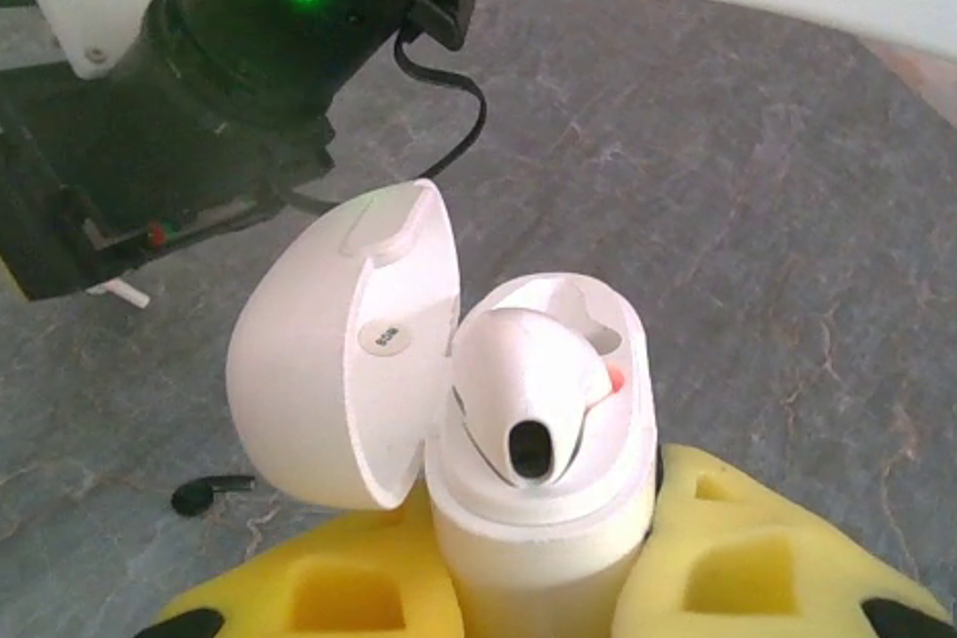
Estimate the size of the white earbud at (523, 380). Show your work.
Real size ≈ 1.3 cm
Edge pixels: (484, 453), (556, 320)
Size in pixels = √((556 − 484)² + (453 − 320)²) = 151 px
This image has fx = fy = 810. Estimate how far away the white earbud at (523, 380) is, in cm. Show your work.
Distance from the camera = focal length × real size / size in pixels = 810 × 1.3 / 151 = 7.0 cm
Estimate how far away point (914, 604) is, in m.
0.061
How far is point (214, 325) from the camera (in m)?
0.374
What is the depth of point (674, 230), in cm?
51.4
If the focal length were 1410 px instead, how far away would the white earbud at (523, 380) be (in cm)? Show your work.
Distance from the camera = focal length × real size / size in pixels = 1410 × 1.3 / 151 = 12.1 cm
